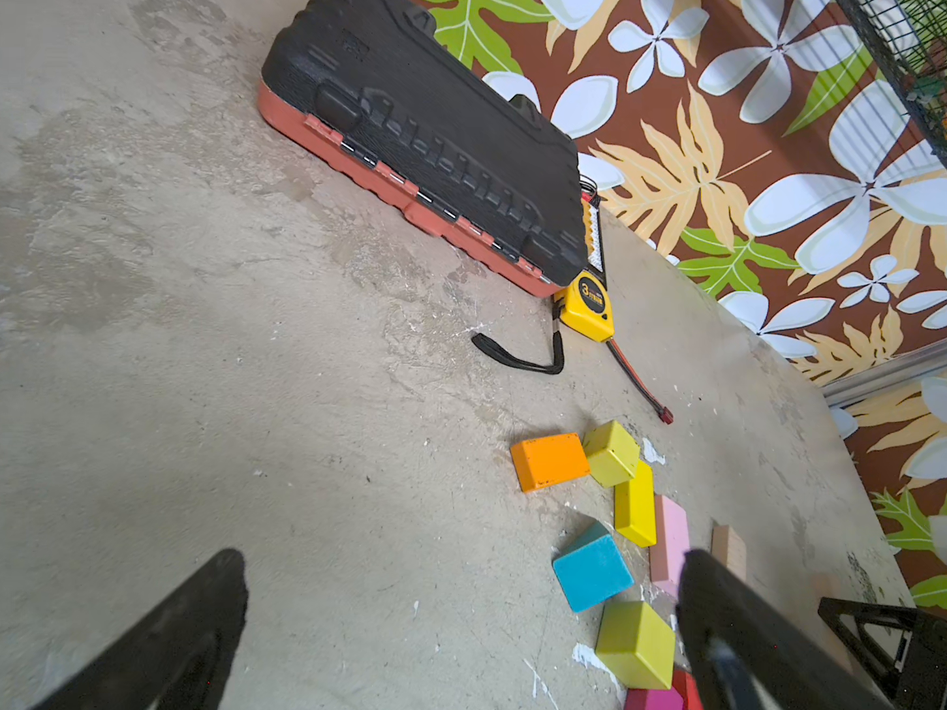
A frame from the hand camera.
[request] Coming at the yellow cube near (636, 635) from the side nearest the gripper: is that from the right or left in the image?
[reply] left
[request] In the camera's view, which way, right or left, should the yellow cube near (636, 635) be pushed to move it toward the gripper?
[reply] left
